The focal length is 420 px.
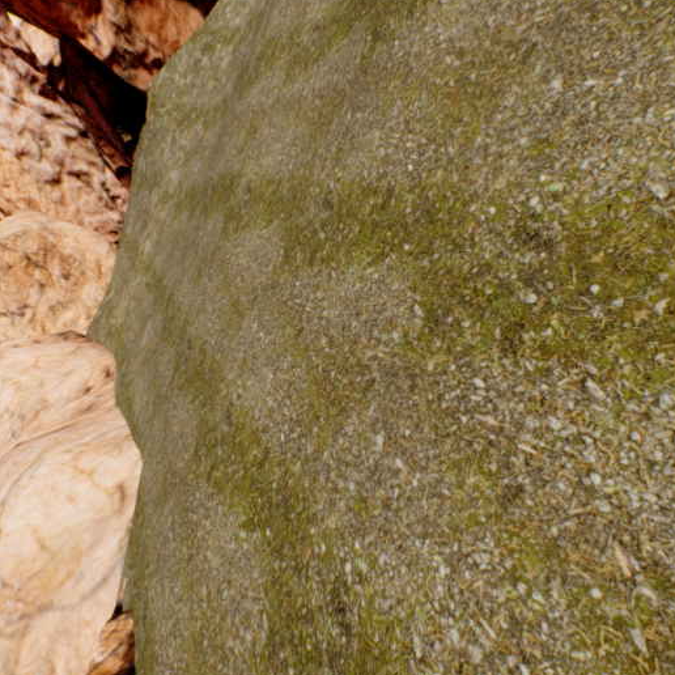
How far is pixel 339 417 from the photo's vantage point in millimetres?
3865

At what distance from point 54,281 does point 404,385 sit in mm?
25906

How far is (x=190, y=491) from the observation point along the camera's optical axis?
18.9 ft

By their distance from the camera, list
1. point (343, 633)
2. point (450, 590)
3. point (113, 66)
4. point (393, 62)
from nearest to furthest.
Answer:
point (450, 590) < point (343, 633) < point (393, 62) < point (113, 66)

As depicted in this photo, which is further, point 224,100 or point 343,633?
point 224,100

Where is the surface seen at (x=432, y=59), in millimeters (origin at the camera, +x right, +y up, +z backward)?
(1005, 2944, -4449)

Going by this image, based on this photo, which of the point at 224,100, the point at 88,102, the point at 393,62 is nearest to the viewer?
the point at 393,62

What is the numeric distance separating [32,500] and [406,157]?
10333 mm

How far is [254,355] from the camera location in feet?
18.4

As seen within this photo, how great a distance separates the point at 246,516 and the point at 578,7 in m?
5.48

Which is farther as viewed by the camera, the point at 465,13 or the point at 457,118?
the point at 465,13

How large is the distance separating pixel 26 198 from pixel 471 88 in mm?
65193

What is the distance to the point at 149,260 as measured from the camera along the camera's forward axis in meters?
16.8

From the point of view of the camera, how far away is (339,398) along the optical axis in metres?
3.95

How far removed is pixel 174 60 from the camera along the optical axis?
62.2 ft

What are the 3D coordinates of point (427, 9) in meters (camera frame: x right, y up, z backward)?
(1.01, 3.71, -4.75)

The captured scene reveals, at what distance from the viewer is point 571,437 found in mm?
2409

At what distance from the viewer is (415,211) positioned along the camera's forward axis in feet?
13.3

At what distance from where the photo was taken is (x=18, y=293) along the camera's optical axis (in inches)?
874

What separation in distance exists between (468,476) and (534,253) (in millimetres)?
1604

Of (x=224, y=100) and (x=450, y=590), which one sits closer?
(x=450, y=590)

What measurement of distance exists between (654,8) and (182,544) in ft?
22.7

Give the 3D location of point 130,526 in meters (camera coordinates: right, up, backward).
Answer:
(-4.01, -3.66, -8.05)
